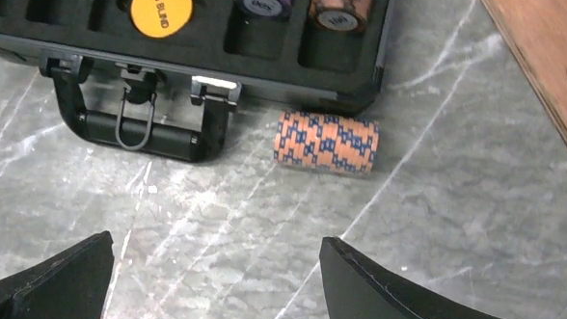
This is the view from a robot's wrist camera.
Prompt: What's the z-distance of the black case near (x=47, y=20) from the camera? Measure in millimetres.
Response: Maybe 332 mm.

